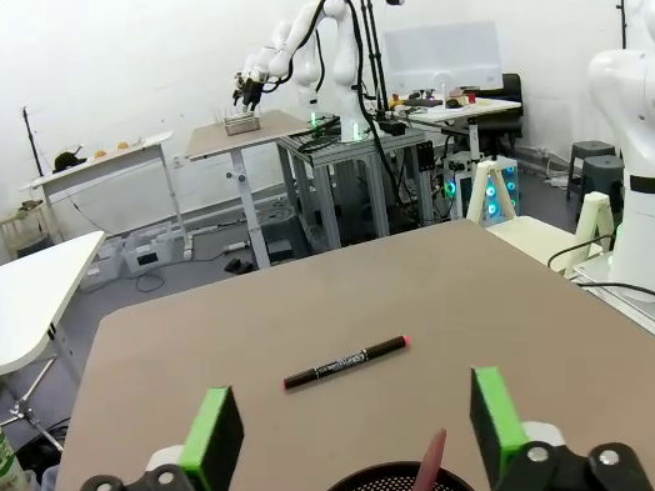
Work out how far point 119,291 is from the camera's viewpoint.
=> Maybe 3137 mm.
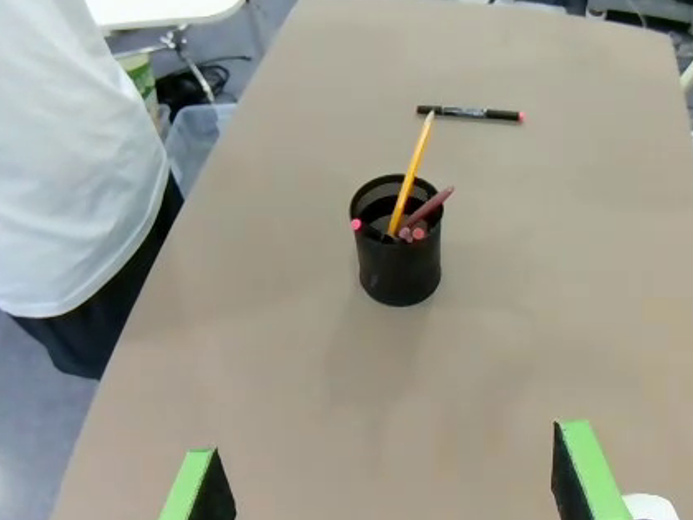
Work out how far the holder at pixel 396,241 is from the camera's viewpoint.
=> Maybe 506 mm.
